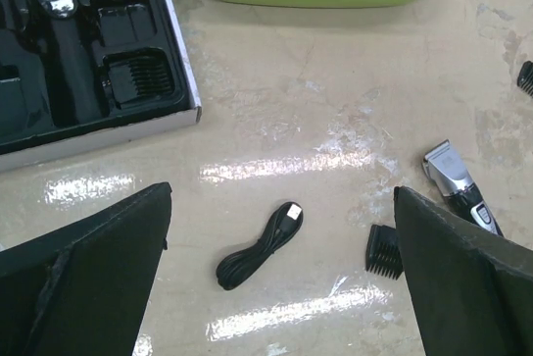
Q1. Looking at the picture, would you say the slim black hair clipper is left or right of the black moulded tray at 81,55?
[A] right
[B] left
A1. [A] right

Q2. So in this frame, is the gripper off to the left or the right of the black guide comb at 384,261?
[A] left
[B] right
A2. [A] left

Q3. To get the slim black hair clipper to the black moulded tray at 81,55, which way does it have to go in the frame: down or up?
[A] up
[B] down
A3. [A] up

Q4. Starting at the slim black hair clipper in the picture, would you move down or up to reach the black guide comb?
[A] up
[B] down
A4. [B] down

